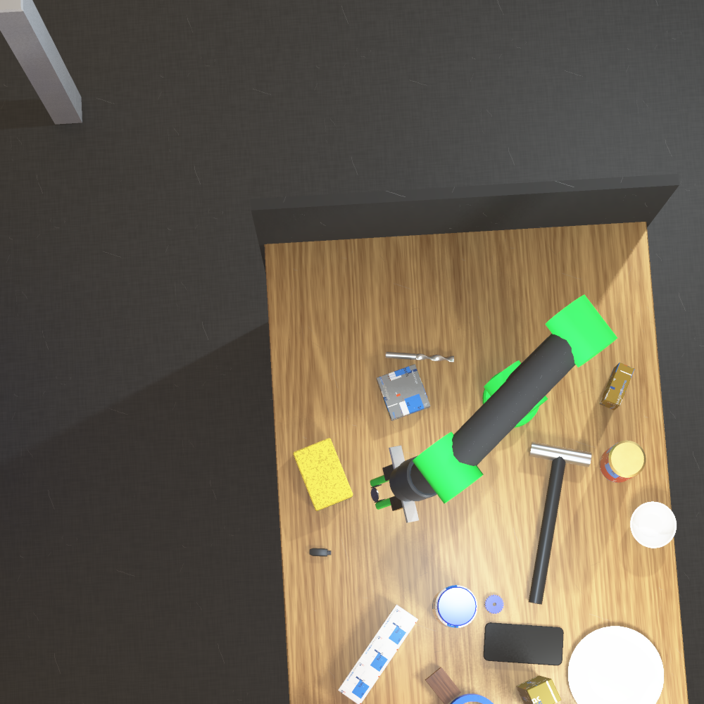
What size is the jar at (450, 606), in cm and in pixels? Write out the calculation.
True size ≈ 7.8 cm
Edge pixels: (432, 606), (476, 606)
Size in pixels = 476 − 432 = 44 px
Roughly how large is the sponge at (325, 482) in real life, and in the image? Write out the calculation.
True size ≈ 11.4 cm
Edge pixels: (311, 445), (334, 503)
Size in pixels = √((334 − 311)² + (503 − 445)²) = 62 px
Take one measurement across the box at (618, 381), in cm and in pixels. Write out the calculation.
True size ≈ 8.4 cm
Edge pixels: (608, 408), (625, 364)
Size in pixels = √((625 − 608)² + (408 − 364)²) = 47 px
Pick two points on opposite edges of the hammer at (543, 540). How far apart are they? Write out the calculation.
True size ≈ 28.6 cm
Edge pixels: (532, 603), (561, 447)
Size in pixels = √((561 − 532)² + (603 − 447)²) = 159 px
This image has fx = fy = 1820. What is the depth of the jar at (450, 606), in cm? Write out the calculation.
Depth = focal length × true size / size in pixels = 1820 × 7.8 / 44 = 322.6 cm
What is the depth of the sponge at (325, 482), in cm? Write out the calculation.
Depth = focal length × true size / size in pixels = 1820 × 11.4 / 62 = 334.6 cm
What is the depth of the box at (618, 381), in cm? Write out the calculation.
Depth = focal length × true size / size in pixels = 1820 × 8.4 / 47 = 325.3 cm
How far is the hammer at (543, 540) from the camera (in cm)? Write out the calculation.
Depth = focal length × true size / size in pixels = 1820 × 28.6 / 159 = 327.4 cm
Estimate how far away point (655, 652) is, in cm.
325.1
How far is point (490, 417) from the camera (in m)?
2.880
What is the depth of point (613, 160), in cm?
435.1
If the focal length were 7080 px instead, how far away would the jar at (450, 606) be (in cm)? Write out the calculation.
Depth = focal length × true size / size in pixels = 7080 × 7.8 / 44 = 1255.1 cm
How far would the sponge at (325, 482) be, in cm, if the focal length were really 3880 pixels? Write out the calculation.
Depth = focal length × true size / size in pixels = 3880 × 11.4 / 62 = 713.4 cm
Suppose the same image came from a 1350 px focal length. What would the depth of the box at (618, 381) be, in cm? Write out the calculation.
Depth = focal length × true size / size in pixels = 1350 × 8.4 / 47 = 241.3 cm
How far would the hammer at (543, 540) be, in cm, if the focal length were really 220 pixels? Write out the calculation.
Depth = focal length × true size / size in pixels = 220 × 28.6 / 159 = 39.6 cm
